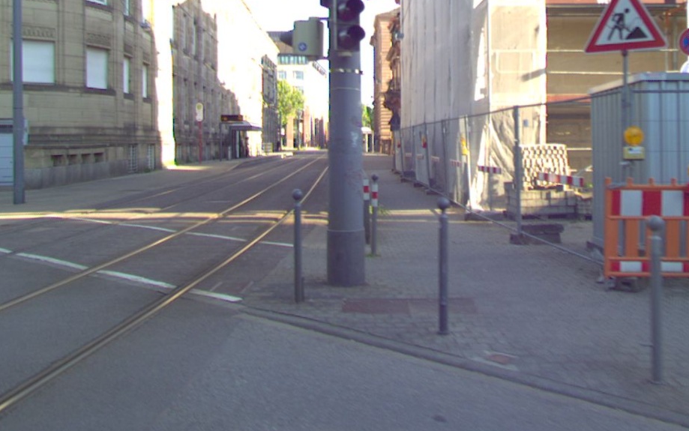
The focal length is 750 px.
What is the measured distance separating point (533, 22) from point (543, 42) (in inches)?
20.5

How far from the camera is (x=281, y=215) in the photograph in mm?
16722

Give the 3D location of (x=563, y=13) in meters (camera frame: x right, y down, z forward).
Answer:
(4.67, -4.18, 15.35)

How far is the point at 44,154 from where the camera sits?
2623 centimetres

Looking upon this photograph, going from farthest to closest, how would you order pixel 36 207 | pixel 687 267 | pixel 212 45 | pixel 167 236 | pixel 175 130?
1. pixel 212 45
2. pixel 175 130
3. pixel 36 207
4. pixel 167 236
5. pixel 687 267

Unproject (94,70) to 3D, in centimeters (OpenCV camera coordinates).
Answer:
(-1101, -630, 3330)

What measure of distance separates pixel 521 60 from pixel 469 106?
2493mm

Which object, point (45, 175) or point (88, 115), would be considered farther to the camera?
point (88, 115)

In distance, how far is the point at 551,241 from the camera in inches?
427

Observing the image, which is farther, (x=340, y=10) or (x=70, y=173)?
(x=70, y=173)

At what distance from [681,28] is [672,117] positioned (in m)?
10.0

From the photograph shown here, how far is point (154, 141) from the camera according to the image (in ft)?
135

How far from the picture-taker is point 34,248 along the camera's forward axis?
11668mm

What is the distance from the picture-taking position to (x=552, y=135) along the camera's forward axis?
650 inches

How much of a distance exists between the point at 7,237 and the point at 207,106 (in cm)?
4496

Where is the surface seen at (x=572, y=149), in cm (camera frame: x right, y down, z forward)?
(517, -145, 1663)

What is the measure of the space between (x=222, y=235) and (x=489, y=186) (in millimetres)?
5545

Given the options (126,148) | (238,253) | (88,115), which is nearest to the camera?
(238,253)

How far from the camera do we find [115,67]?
1349 inches

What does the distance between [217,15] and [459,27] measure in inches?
1901

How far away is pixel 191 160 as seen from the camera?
50722 millimetres

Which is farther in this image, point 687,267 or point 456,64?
point 456,64

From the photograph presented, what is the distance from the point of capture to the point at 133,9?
3701 cm
